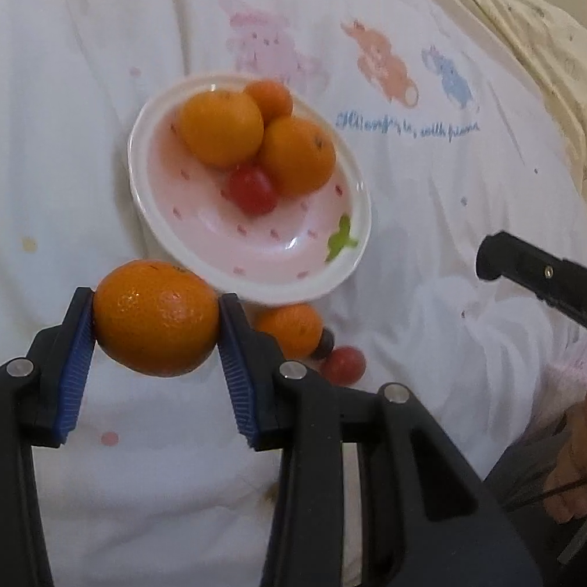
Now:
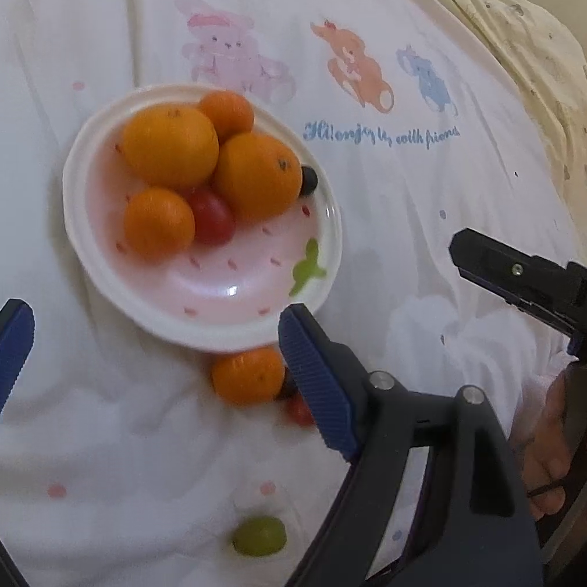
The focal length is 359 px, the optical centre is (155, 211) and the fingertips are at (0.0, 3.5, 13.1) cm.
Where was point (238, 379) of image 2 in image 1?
[282, 332]
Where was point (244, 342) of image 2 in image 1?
[285, 298]
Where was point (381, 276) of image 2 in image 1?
[407, 252]
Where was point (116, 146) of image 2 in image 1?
[171, 126]
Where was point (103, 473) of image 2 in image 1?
[153, 422]
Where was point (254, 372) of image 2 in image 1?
[296, 326]
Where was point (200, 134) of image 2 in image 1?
[248, 117]
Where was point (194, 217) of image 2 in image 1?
[241, 188]
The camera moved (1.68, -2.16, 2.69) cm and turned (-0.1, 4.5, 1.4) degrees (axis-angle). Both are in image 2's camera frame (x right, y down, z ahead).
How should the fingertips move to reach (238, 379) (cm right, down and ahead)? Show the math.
In image 1: (282, 332)
Lens distortion: too large to triangulate
Depth ≈ 18.0 cm
Right of the camera ≈ 4.6 cm
Down from the camera ≈ 9.4 cm
Offset = (right, down, depth) - fingertips = (4.6, 9.4, 18.0) - (0.0, 3.5, 13.1) = (4.6, 5.9, 4.9) cm
Is that point where the fingertips would close? no
